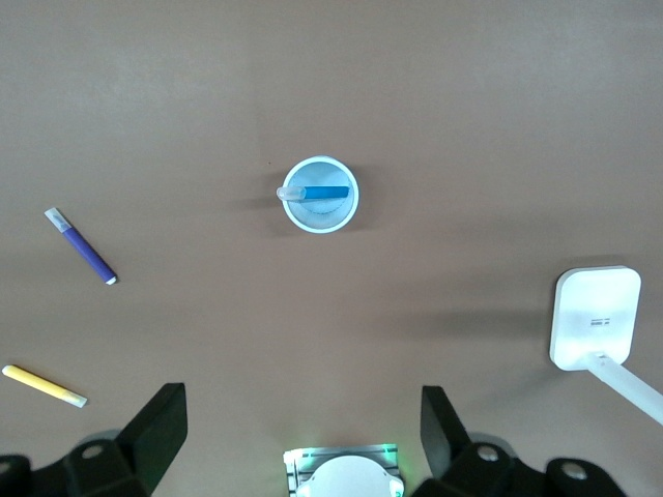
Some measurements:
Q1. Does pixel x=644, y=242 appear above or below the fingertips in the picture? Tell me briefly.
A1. In the picture, pixel x=644, y=242 is above the fingertips.

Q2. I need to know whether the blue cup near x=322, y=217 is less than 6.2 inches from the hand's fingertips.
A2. No

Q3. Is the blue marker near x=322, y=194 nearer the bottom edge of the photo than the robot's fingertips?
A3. No.

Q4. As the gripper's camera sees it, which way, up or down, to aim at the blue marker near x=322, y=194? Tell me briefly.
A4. Up, in the camera frame.

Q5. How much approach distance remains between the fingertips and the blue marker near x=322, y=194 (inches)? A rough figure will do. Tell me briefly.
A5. 14 inches forward.

